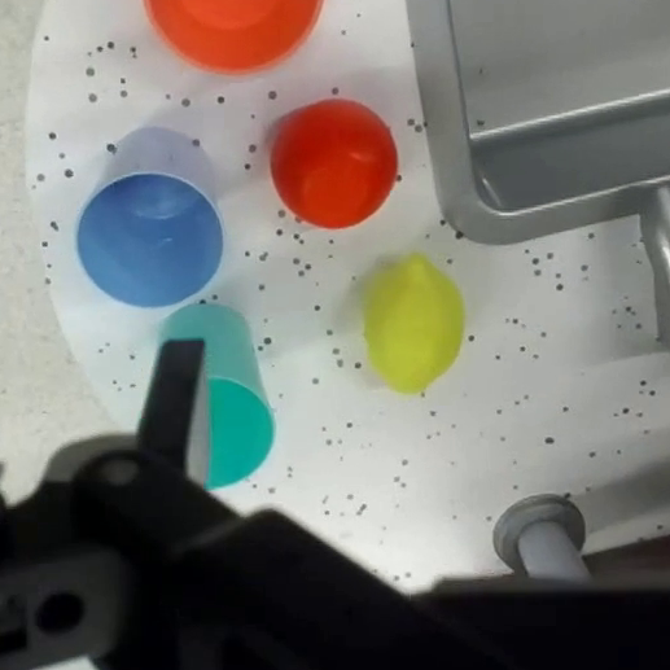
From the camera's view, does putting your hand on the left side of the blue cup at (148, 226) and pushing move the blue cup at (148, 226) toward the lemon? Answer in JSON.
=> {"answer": "yes"}
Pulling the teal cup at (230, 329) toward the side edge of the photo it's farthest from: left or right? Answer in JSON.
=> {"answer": "right"}
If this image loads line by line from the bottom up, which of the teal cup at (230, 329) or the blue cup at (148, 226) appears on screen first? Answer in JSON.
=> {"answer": "the teal cup"}
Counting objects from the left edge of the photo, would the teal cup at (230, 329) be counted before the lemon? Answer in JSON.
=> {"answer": "yes"}
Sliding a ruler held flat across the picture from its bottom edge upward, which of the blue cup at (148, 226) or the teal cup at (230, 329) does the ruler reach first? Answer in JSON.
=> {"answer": "the teal cup"}
